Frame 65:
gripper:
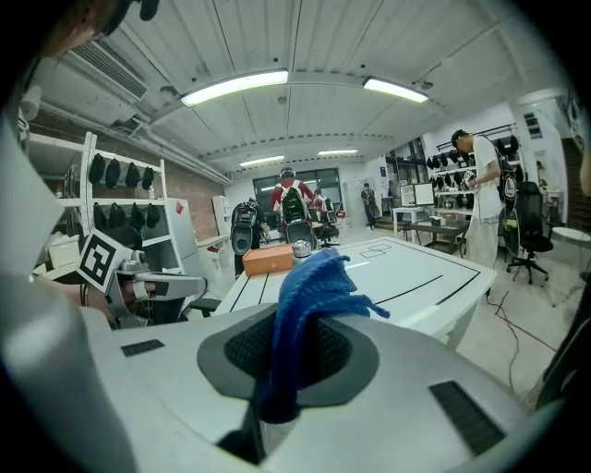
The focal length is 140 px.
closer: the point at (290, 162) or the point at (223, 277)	the point at (223, 277)
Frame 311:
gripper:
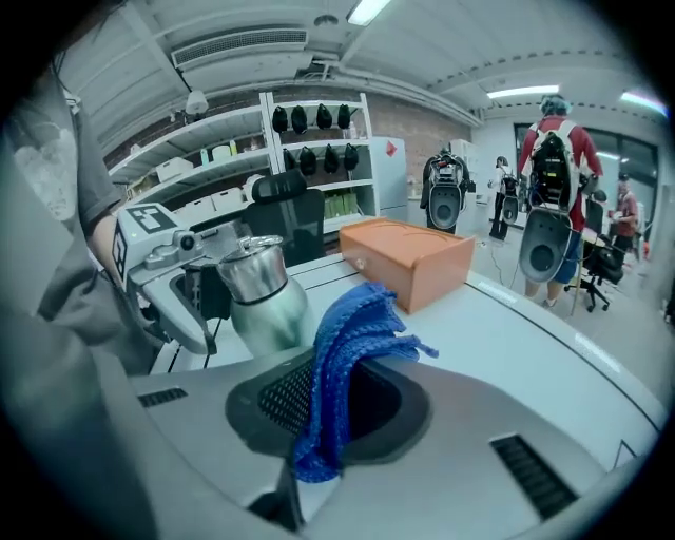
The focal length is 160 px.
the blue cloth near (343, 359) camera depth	0.07 m
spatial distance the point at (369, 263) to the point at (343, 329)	0.21 m
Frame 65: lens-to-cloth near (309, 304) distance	0.08 m
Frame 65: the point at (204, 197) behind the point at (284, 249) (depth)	2.85 m
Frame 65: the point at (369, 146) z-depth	3.71 m
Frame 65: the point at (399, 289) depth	0.30 m
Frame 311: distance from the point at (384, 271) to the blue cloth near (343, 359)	0.19 m
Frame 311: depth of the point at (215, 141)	1.29 m
